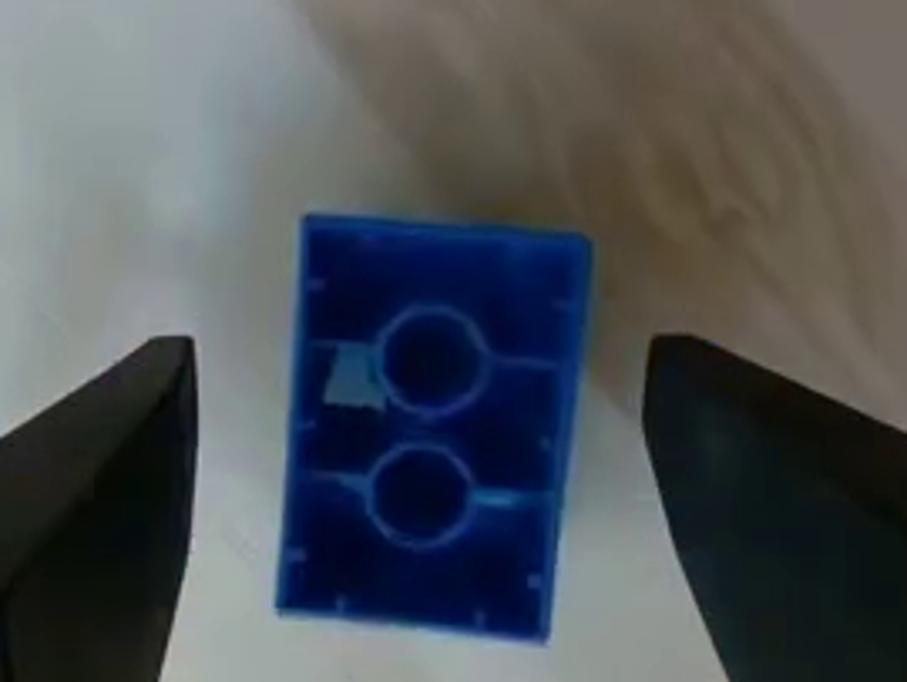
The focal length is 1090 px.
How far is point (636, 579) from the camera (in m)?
0.146
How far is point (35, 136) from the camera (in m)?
0.145
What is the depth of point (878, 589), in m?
0.069
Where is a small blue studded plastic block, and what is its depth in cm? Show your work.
Position in the image: (438, 314)
Endpoints: (415, 624), (448, 225)
Span in pixels = sqrt((448 - 415)^2 + (624 - 225)^2) = 400 px
Physical span: about 4.6 cm
Distance = focal length * physical span / span in pixels = 1090 * 4.6 / 400 = 12.5 cm
